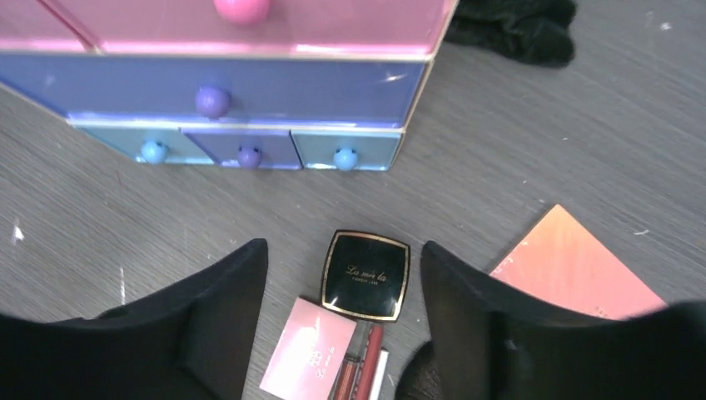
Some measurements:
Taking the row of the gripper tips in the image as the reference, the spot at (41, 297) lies below it.
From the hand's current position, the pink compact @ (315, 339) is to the left.
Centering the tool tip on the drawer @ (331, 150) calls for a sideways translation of 0.9 cm to the left.
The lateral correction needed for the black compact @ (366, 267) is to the right.
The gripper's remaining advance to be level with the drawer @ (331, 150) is 12.6 cm.
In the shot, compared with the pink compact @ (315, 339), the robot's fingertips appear higher.
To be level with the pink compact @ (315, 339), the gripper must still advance 1.7 cm.
